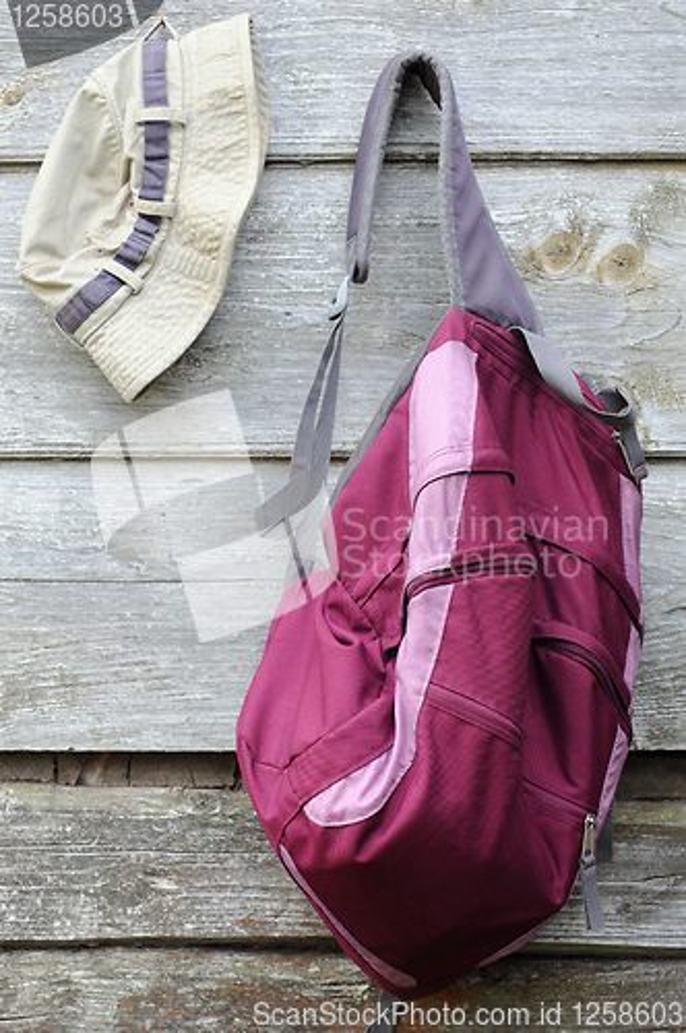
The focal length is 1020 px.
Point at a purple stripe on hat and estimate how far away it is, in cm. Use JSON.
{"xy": [145, 193], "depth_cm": 74.3}
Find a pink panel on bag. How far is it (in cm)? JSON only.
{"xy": [432, 540], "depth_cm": 61.5}
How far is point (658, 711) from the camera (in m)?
0.753
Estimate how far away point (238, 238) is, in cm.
77.4
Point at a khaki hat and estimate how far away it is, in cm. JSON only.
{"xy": [147, 197], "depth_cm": 74.3}
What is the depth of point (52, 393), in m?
0.777
